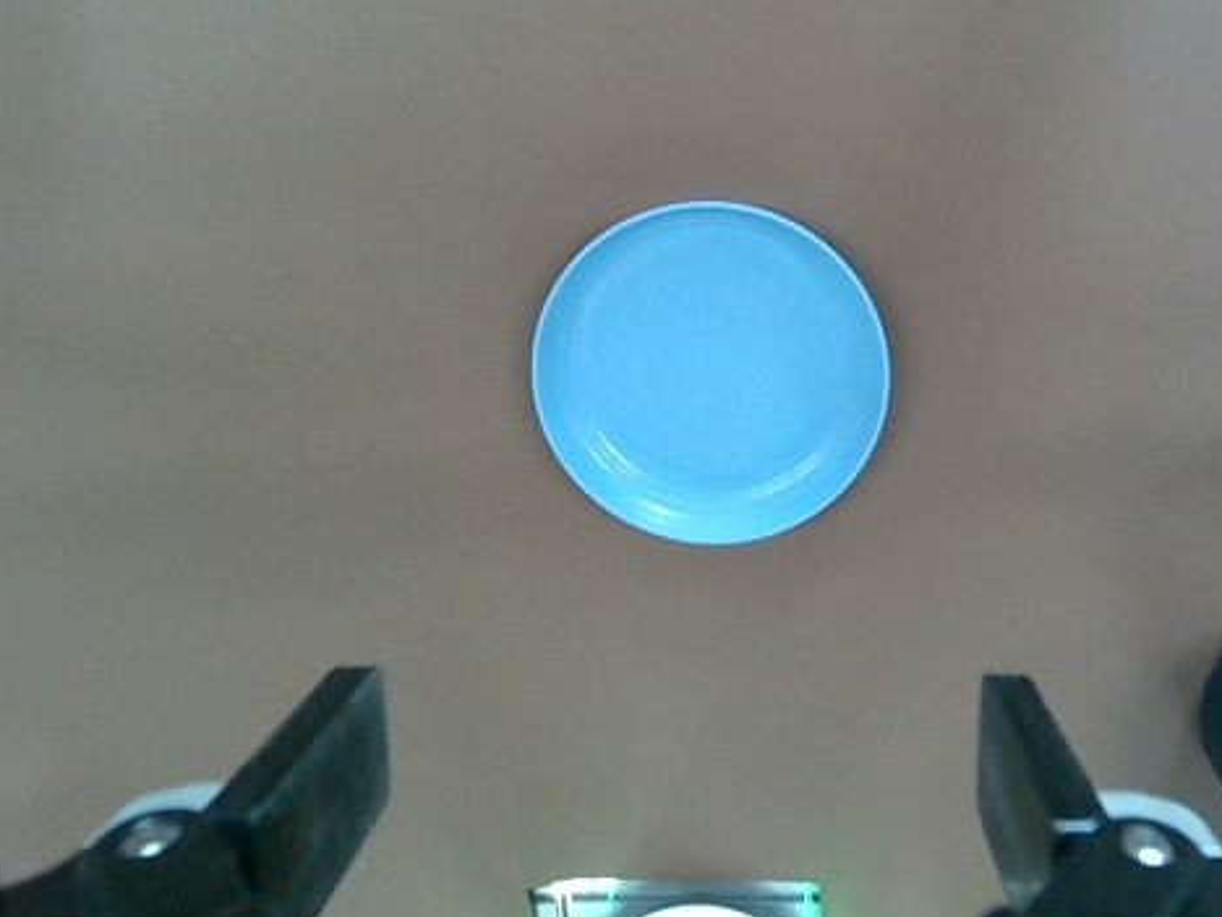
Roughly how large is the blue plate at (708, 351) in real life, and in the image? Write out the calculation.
Actual size ≈ 20.0 cm
Edge pixels: (533, 373), (889, 373)
Size in pixels = 889 − 533 = 356 px
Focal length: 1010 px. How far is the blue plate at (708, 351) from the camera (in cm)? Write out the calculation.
Depth = focal length × actual size / size in pixels = 1010 × 20.0 / 356 = 56.7 cm
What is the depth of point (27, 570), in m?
0.637
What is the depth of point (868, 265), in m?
0.564
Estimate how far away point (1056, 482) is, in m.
0.591
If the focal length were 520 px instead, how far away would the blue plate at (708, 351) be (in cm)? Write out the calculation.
Depth = focal length × actual size / size in pixels = 520 × 20.0 / 356 = 29.2 cm
